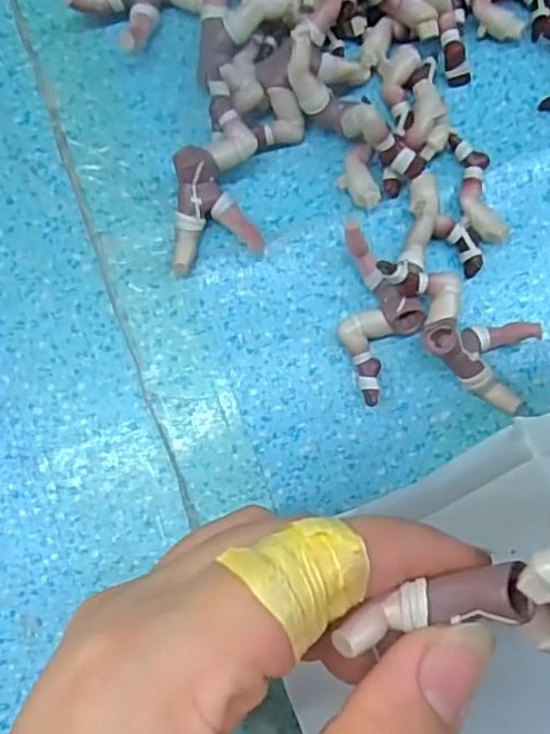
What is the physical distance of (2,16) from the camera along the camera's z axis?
0.705 ft

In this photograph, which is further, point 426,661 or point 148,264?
point 148,264

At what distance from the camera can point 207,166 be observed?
0.642 feet

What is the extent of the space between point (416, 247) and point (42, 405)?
125 millimetres

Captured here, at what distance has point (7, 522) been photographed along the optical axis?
7.72 inches

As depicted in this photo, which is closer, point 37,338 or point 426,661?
point 426,661

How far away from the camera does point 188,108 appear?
21.4 cm

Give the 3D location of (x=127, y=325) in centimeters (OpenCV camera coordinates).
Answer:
(-4.6, -1.3, 20.3)

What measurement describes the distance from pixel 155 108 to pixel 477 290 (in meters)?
0.12

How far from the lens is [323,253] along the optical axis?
0.684 feet

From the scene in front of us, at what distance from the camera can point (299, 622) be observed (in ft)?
0.35

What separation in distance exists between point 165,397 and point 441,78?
0.458 feet

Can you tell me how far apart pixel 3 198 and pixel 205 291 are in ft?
0.23

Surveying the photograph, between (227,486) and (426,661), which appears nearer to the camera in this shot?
(426,661)

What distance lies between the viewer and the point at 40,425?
7.87 inches

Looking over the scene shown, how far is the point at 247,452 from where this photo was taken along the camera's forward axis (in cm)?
20.1

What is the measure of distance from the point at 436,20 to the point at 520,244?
0.08 m

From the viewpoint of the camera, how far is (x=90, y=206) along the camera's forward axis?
207 mm

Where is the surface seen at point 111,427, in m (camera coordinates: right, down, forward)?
(-0.050, 0.019, 0.200)

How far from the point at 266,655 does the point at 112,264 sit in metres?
0.14

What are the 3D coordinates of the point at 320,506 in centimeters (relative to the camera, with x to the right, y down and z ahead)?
(1.4, 4.3, 19.9)
